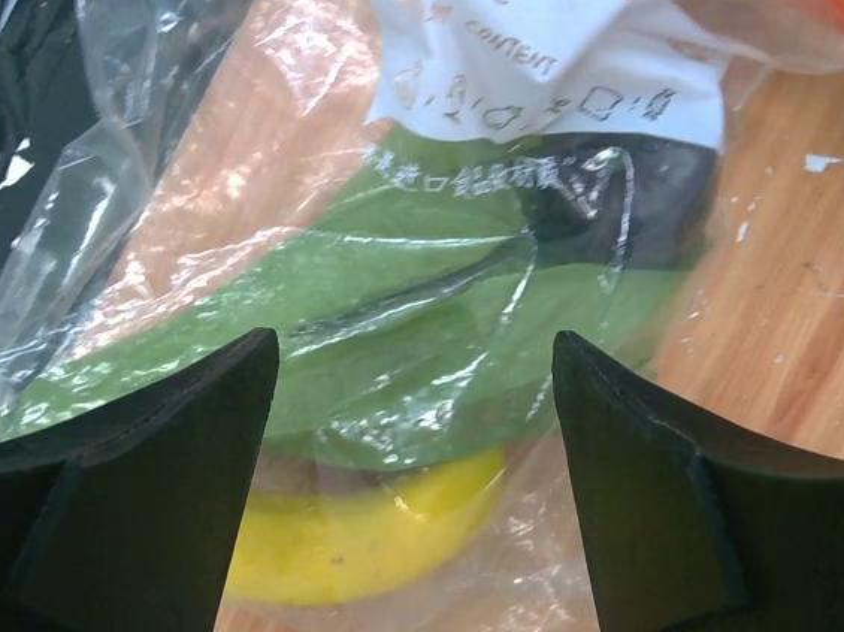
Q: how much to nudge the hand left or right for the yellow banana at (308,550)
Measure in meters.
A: Left 0.04 m
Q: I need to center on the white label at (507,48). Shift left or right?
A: Right
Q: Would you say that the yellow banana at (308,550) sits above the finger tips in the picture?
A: No
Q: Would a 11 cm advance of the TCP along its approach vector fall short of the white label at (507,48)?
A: No
